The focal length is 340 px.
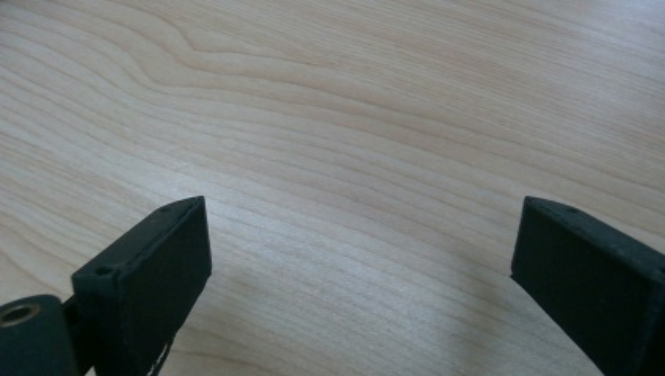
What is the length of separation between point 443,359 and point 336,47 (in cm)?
13.5

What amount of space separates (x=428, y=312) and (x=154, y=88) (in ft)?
0.47

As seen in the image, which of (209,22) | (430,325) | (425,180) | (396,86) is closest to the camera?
(430,325)

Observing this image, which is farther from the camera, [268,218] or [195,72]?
[195,72]

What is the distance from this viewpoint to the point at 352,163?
13.1 cm

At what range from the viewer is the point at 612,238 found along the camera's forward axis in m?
0.07

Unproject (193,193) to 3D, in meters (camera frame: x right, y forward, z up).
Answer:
(-0.051, 0.125, -0.002)

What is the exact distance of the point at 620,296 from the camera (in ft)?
0.20

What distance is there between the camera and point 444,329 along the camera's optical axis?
10.3 cm

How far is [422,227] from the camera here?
11.9cm

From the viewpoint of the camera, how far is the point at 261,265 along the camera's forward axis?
0.369ft

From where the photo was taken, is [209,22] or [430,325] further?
[209,22]

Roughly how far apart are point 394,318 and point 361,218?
0.04 metres

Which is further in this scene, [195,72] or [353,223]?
[195,72]

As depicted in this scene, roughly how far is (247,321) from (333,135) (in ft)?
0.25

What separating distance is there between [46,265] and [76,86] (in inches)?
3.22

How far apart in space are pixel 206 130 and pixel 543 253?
122 mm

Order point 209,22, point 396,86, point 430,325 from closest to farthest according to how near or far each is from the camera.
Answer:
point 430,325 → point 396,86 → point 209,22

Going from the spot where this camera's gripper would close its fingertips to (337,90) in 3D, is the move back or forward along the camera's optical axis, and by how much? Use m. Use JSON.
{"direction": "forward", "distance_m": 0.036}

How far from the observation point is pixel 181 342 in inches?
4.00

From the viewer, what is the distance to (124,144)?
0.14 metres

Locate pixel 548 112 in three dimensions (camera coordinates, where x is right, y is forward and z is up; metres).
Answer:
(0.091, 0.142, 0.032)

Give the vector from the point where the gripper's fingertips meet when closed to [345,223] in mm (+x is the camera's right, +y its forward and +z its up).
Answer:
(-4, 7, -6)

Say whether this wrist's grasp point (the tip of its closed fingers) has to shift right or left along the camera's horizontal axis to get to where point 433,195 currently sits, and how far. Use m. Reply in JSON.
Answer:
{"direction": "right", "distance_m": 0.028}

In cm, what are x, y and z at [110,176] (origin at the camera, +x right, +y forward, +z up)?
(-8.4, 12.8, 0.4)

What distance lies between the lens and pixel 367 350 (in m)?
0.10

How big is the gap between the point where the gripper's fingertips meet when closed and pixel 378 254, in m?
0.02
